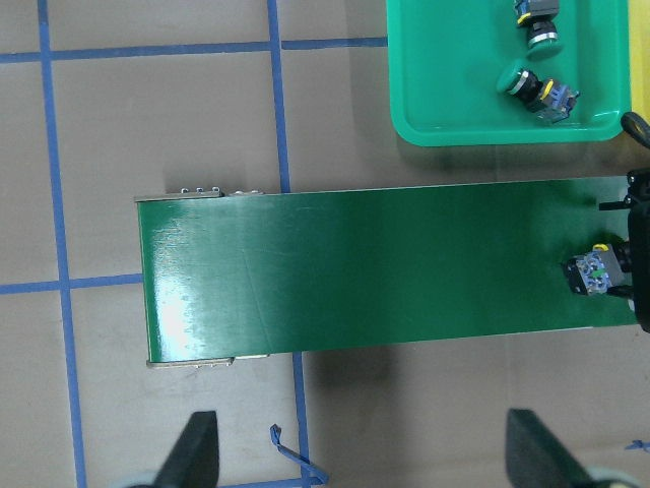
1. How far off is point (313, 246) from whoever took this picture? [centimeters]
44.2
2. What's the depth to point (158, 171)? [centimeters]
50.3
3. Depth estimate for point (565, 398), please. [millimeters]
543
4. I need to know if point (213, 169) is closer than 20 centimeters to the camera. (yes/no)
no
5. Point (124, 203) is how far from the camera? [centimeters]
50.1
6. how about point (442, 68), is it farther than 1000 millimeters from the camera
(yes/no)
no
